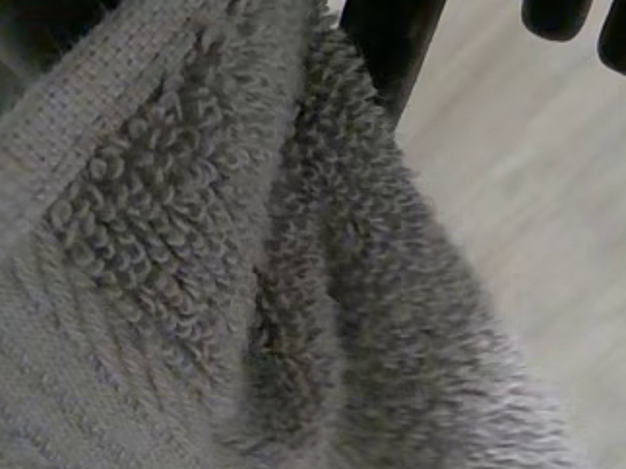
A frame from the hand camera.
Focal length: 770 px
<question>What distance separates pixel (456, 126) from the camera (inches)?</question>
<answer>about 24.7 in</answer>
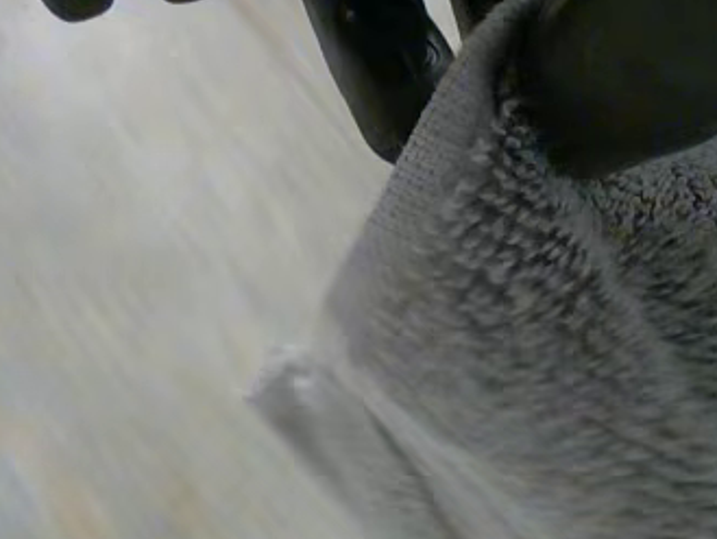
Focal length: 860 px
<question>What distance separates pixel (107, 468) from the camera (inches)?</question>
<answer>about 21.9 in</answer>
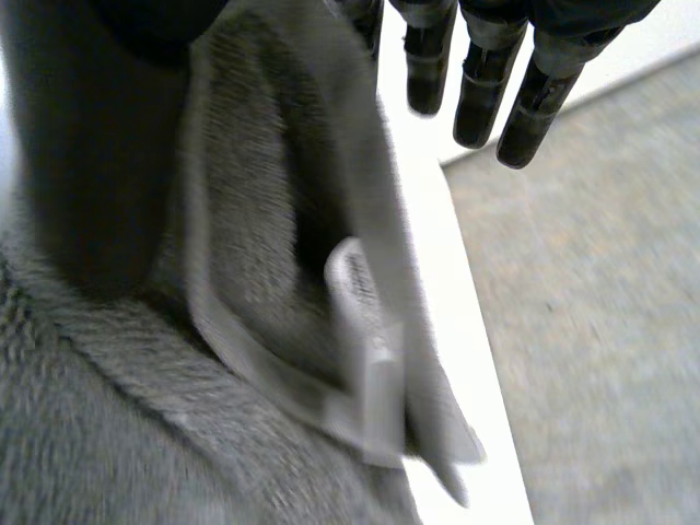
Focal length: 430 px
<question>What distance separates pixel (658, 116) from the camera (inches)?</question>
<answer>about 26.7 in</answer>
